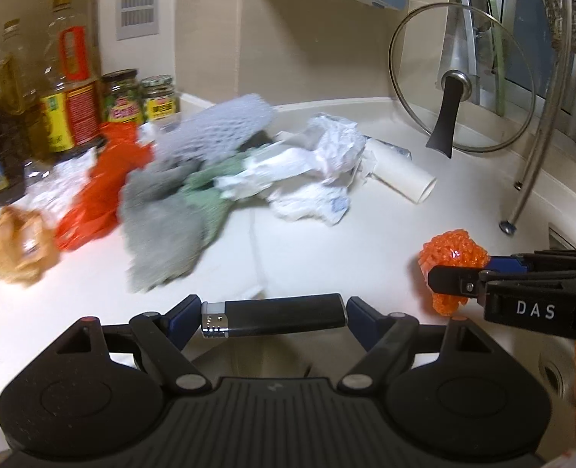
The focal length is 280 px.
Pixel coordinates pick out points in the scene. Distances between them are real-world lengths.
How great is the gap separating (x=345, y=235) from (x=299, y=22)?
32.1 cm

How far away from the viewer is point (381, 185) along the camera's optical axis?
36.0cm

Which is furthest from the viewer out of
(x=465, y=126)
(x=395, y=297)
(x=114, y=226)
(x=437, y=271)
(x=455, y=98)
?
(x=465, y=126)

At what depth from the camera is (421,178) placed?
1.066 feet

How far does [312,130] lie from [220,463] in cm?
26.4

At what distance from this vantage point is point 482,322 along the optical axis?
0.649ft

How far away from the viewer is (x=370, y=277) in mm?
233

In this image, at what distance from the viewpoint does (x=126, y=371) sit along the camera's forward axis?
0.187 ft

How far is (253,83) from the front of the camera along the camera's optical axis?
1.161ft

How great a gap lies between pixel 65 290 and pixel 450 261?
30.5 cm

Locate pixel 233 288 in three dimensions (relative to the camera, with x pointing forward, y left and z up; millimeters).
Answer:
(211, 41, -41)

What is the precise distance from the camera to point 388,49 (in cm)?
50.1

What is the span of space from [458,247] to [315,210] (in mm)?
138

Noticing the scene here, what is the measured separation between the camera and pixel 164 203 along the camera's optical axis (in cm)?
24.3

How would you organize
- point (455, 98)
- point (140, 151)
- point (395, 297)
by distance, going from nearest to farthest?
1. point (395, 297)
2. point (140, 151)
3. point (455, 98)

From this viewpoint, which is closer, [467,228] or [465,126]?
[467,228]

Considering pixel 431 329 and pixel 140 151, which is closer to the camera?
pixel 431 329

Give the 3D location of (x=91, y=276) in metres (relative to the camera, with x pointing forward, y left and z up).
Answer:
(0.200, 0.169, -0.037)

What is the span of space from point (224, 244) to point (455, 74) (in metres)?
0.50

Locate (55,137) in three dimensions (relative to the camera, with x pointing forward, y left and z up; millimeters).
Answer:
(324, 373, 156)

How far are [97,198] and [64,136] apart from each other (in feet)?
0.81

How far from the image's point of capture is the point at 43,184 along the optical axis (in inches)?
8.37

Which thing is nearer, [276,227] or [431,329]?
[431,329]
